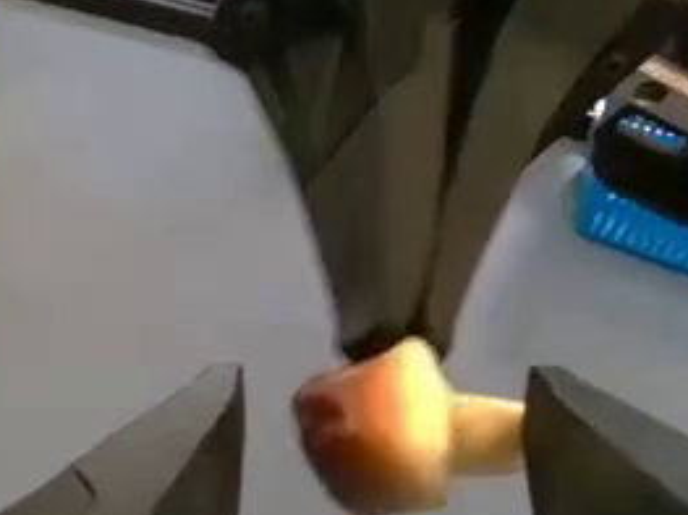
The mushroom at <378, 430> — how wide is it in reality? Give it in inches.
1.0 inches
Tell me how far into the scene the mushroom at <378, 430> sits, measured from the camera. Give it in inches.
4.0 inches
